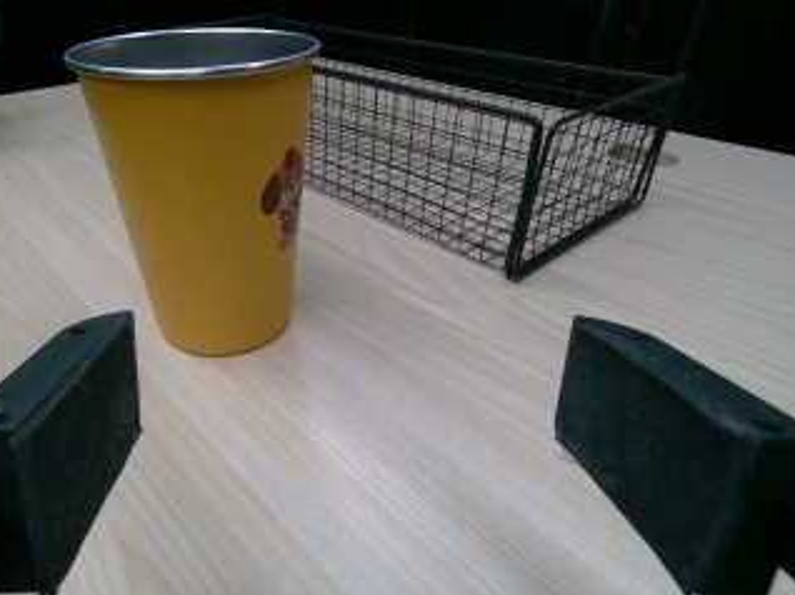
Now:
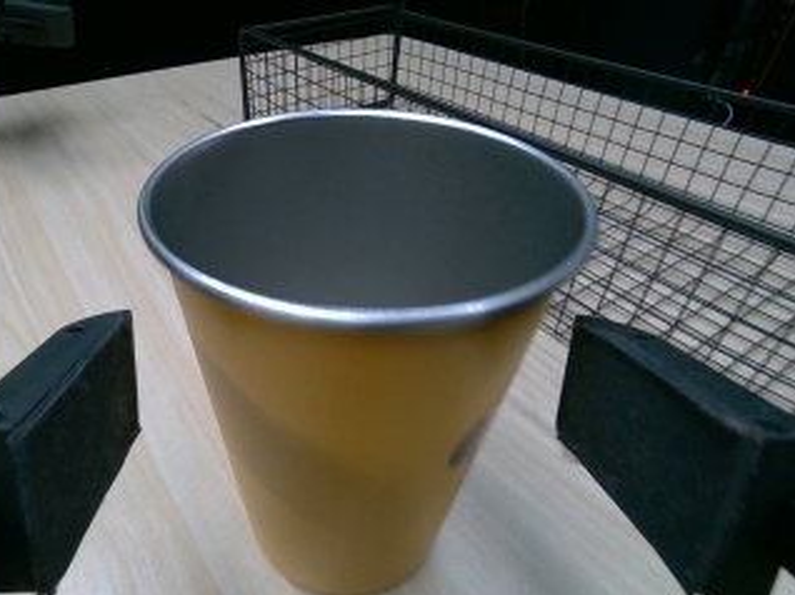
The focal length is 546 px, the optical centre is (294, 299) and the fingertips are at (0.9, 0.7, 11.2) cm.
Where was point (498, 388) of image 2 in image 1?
[289, 136]
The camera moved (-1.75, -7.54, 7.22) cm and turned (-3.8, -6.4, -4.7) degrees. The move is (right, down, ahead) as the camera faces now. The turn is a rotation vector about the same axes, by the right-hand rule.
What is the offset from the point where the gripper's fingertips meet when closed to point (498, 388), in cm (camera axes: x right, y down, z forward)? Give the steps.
Same point in image 1: (289, 136)
Lens distortion: small
With the camera's turn undone = (289, 136) rotated by (3.8, 6.4, 4.7) degrees = (366, 97)
Disparity in y = 97 - 388 = -291 px
Pixels from centre = 97 - 299 = -202 px
Depth = (focal length × move down - pixels from centre × move ahead) / disparity = (546 × (-7.54) - (-202) × 7.22) / (-291) = (-4116.84 - (-1458.44)) / (-291) = -2658.4 / (-291) = 9.1 cm
Right of the camera = (x - centre x) × depth / focal length = (498 - 294) × 9.1 / 546 = 3.4 cm
Down from the camera = (y - centre y) × depth / focal length = (388 - 299) × 9.1 / 546 = 1.5 cm
From the fingertips = (right, down, depth) - fingertips = (3.4, 1.5, 9.1) - (0.9, 0.7, 11.2) = (2.5, 0.8, -2.1) cm
Between the fingers? maybe
